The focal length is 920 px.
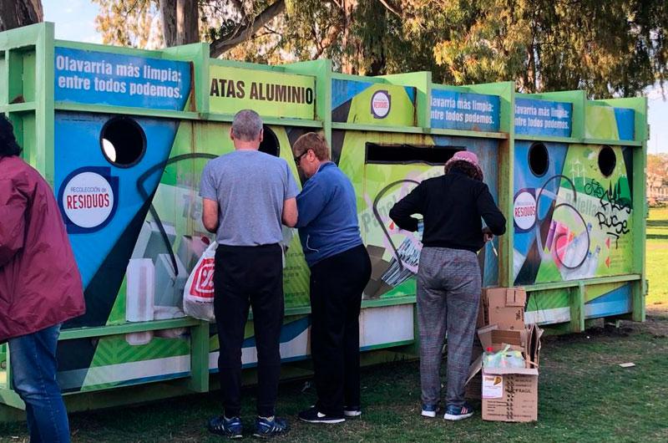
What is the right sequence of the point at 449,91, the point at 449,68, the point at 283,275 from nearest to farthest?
the point at 283,275 → the point at 449,91 → the point at 449,68

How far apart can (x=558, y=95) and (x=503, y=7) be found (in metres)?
13.7

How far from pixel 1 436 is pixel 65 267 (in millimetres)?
1603

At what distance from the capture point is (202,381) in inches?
230

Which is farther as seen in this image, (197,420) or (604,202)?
(604,202)

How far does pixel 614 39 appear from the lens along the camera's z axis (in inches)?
910

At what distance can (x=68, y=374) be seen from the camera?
525 centimetres

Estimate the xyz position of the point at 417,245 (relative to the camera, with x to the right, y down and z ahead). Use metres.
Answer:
(0.66, 0.19, 7.34)

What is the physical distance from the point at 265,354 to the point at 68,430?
138 cm

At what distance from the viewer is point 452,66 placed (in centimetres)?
2153

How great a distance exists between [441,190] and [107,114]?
2.14 metres

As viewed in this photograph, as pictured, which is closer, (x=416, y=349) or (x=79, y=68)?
(x=79, y=68)

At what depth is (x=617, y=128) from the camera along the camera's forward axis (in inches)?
360

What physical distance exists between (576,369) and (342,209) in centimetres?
293

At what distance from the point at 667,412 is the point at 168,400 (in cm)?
338

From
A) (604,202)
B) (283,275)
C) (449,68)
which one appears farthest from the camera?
(449,68)

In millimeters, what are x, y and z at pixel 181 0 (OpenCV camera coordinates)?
(-2905, -4210, 17625)

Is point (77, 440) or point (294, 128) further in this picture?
point (294, 128)

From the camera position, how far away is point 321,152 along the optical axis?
5.81 m

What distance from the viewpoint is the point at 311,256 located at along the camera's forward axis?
5.79 meters

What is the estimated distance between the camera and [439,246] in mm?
5938

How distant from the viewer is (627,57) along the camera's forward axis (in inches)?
931

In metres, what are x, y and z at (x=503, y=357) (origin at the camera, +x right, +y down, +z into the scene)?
(1.09, 0.88, 5.96)
